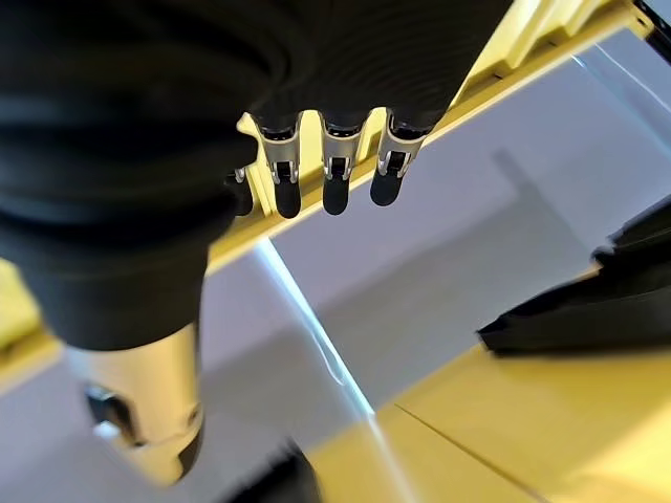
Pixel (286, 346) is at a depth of 87.4 cm.
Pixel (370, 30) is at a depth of 6.7 cm.
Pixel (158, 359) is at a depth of 15.8 cm.
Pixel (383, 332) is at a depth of 90.2 cm.
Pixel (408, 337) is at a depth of 90.2 cm.
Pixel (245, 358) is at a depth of 85.9 cm.
